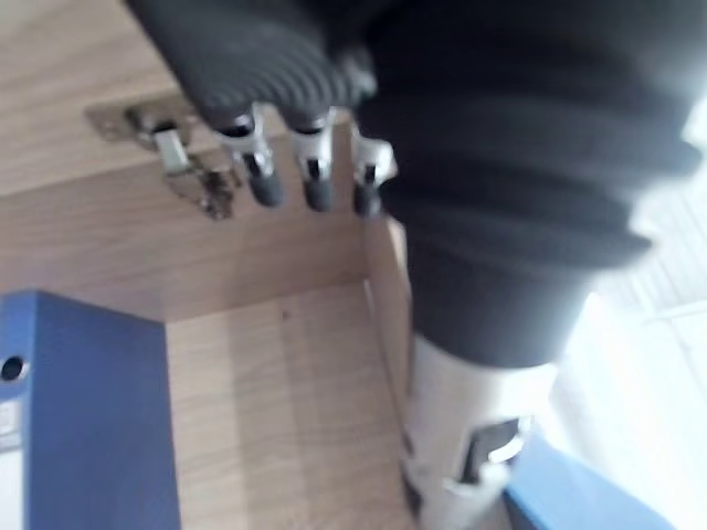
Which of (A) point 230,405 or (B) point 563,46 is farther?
(A) point 230,405

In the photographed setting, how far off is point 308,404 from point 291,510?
0.137 metres

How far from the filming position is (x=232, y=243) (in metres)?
0.319

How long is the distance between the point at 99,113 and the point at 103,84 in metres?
0.015

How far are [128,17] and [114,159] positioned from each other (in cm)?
8.3

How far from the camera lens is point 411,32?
4.4 cm

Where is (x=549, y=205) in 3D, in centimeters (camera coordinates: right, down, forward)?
(2.8, -1.0, 5.0)

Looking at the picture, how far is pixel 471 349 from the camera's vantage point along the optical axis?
0.082 meters

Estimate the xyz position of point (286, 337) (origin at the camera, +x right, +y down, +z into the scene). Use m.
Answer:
(-0.117, 0.101, 0.515)

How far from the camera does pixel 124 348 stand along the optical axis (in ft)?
1.403

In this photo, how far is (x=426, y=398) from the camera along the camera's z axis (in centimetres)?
10.1

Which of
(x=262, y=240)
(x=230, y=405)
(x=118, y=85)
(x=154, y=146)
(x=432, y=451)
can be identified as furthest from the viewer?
(x=230, y=405)

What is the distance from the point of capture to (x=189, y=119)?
16.5 cm

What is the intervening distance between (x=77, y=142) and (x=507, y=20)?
0.204m

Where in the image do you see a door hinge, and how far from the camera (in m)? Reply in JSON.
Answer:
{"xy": [182, 167], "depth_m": 0.174}

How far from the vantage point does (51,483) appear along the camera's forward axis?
29.6 cm

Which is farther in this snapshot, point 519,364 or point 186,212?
point 186,212

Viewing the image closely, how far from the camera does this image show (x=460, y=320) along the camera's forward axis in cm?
7.8
